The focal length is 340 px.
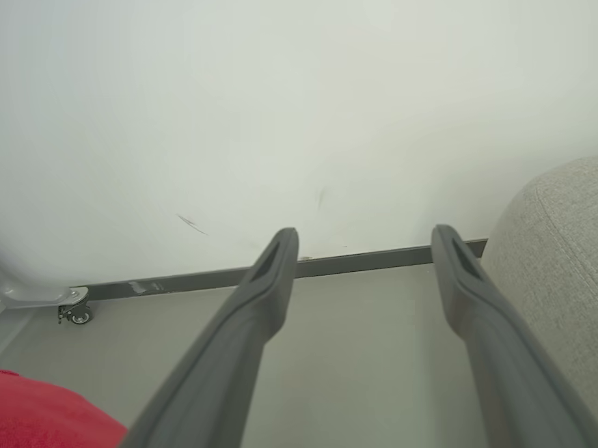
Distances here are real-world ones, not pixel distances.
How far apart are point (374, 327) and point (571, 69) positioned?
48.6 cm

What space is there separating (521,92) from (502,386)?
0.508 metres

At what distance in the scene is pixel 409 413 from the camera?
45.1cm

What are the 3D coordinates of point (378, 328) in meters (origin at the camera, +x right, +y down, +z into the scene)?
(0.139, 0.179, 0.571)

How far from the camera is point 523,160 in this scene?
19.25 inches

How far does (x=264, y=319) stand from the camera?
0.085m

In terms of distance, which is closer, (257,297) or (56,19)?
(257,297)

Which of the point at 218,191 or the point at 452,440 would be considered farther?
the point at 218,191

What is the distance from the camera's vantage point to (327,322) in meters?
0.612

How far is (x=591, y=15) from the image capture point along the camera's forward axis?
1.177ft

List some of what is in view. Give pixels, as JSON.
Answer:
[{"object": "clothing", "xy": [12, 418]}]

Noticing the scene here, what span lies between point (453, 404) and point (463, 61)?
46.9cm

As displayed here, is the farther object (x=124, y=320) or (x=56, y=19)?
(x=124, y=320)

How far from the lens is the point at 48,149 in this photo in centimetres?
61.9

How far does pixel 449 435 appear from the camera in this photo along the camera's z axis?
41.5 cm

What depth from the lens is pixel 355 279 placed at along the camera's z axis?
673 millimetres

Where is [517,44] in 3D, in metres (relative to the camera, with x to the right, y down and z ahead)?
(0.282, -0.233, 0.397)

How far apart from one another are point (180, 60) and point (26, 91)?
10.18 inches
